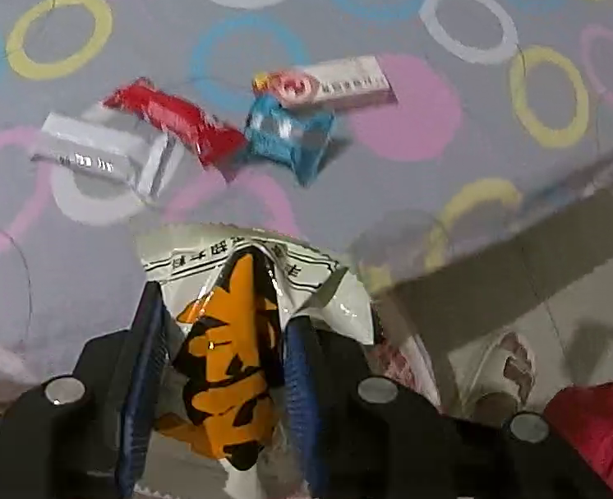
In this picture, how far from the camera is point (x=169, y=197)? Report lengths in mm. I'd estimate 340 millimeters.
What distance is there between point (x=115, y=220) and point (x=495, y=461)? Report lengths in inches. 12.1 inches
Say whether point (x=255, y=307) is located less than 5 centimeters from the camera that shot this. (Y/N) N
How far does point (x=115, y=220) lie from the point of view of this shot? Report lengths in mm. About 329 millimeters from the camera.
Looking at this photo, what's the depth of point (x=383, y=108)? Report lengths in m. It's 0.388 meters away.
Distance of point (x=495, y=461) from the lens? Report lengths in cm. Looks like 7.5 centimeters.
